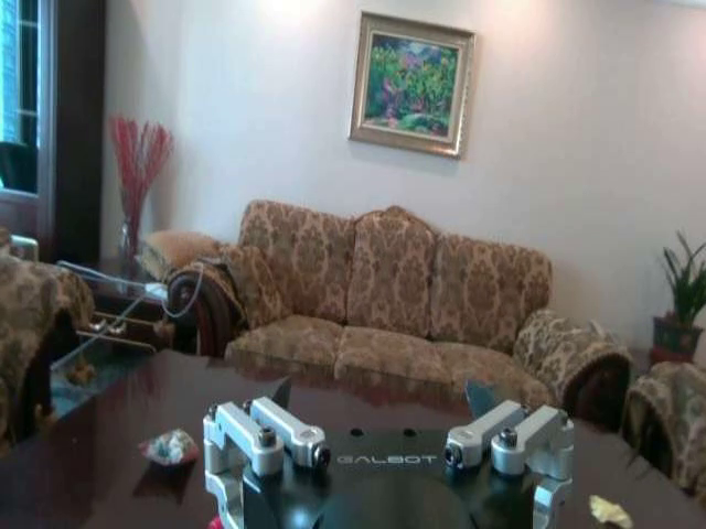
Along the camera's viewing axis, the point at (387, 118) is 8 ft out.
Along the camera's viewing axis, the point at (669, 385) is 5 ft out.
For the point at (44, 246) versus the colourful wrapper located at (168, 446), the deeper object is the point at (44, 246).
Relative to the point at (663, 381), the point at (569, 211) is further back by 4 ft.
The z-distance from the camera to the point at (457, 45) is 8 ft.
From the colourful wrapper located at (168, 446) to the point at (537, 298) it is 7 ft.
